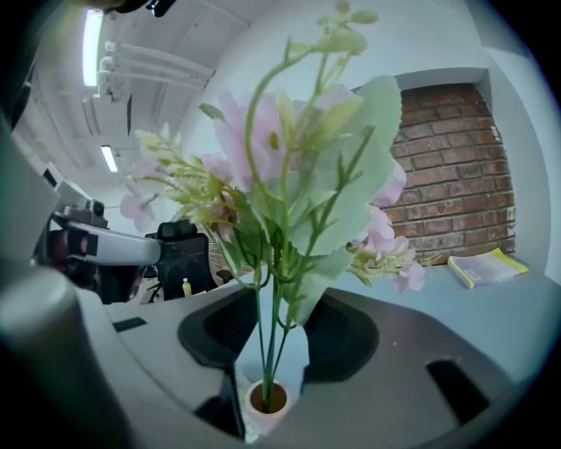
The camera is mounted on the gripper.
[INFO] viewer distance to pixel x=184, y=224: 1063 mm
[INFO] viewer distance to pixel x=201, y=297: 64 mm
[INFO] viewer distance to pixel x=207, y=136: 1015 mm
[INFO] viewer distance to pixel x=290, y=210: 69 mm
